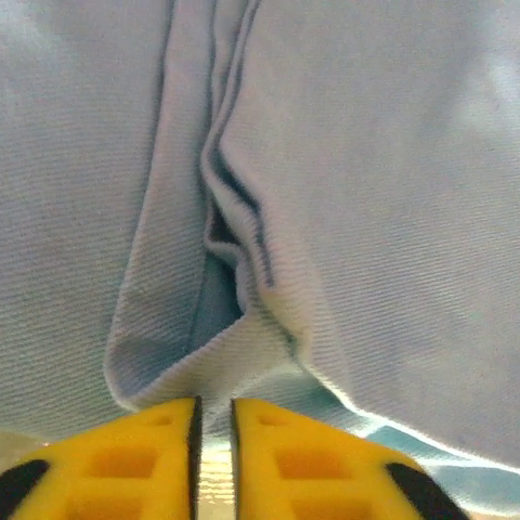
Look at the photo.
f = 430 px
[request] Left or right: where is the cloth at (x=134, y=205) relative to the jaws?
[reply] Left.
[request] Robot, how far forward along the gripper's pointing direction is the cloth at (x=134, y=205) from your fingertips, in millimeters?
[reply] Approximately 31 mm.
